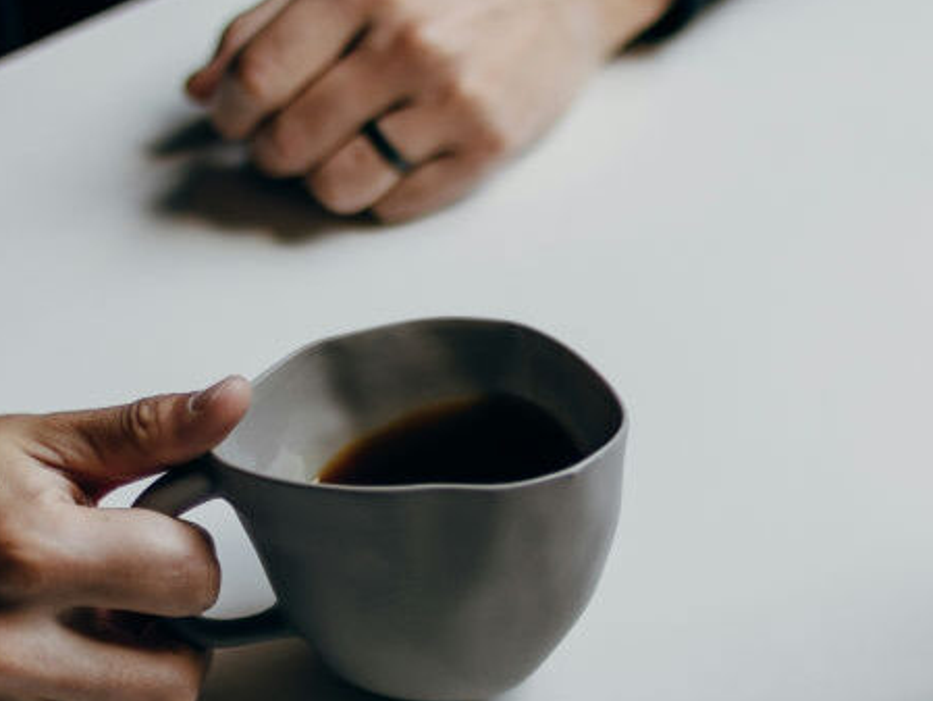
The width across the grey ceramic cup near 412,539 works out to 12.6 centimetres.
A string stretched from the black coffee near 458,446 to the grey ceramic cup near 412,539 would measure 6.4 centimetres.
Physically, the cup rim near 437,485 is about 9.8 centimetres in length.
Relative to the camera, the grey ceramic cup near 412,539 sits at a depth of 60.1 centimetres.
